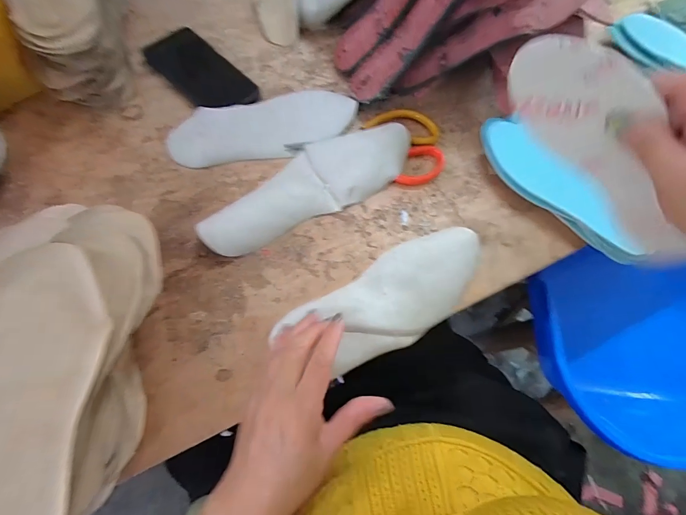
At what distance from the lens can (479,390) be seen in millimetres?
433

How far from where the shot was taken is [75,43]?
0.35 metres

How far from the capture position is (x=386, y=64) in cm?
41.3

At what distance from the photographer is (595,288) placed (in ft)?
1.97

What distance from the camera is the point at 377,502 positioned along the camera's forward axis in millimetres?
270

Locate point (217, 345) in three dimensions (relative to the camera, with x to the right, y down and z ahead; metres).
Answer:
(-0.123, 0.087, 0.331)

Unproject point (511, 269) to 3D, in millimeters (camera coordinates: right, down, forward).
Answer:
(191, 13, 381)

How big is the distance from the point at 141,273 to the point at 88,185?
191 millimetres

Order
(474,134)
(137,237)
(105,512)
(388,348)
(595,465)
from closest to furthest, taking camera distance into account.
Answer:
1. (137,237)
2. (388,348)
3. (474,134)
4. (105,512)
5. (595,465)

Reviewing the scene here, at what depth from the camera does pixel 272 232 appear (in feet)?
1.23

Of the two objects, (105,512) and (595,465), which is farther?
(595,465)

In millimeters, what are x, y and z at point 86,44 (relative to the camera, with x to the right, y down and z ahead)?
(-272, -225, 357)

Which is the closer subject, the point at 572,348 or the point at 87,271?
the point at 87,271

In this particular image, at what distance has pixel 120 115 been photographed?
1.395ft

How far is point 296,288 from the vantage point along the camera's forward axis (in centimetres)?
35.8

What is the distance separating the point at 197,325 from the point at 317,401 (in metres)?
0.15

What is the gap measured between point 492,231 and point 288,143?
0.887 feet

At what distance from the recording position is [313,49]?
1.622 feet

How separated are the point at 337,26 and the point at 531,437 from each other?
61.5 cm

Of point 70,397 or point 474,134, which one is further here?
point 474,134

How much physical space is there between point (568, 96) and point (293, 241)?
27.4 centimetres

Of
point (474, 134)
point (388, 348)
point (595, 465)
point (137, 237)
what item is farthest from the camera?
point (595, 465)

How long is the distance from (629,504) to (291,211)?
3.920 feet
